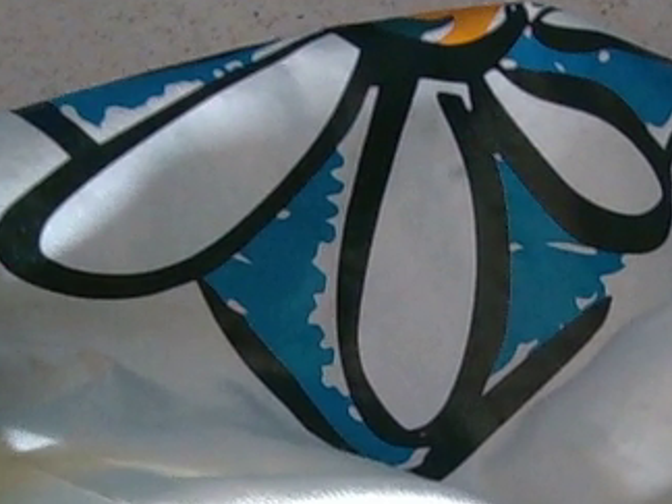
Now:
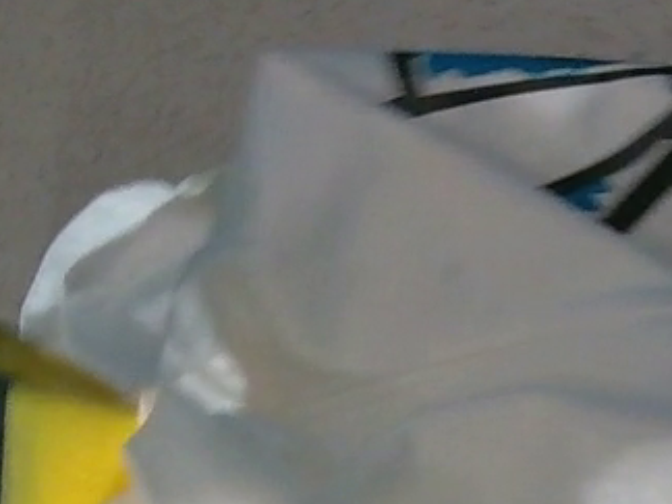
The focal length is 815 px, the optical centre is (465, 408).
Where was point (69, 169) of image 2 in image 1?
out of view
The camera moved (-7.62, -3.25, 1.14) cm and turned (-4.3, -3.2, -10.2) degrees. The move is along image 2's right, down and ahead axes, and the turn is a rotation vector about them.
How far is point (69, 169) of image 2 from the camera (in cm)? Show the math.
Match in image 1: out of view, so can't triangulate
Depth ≈ 40.8 cm
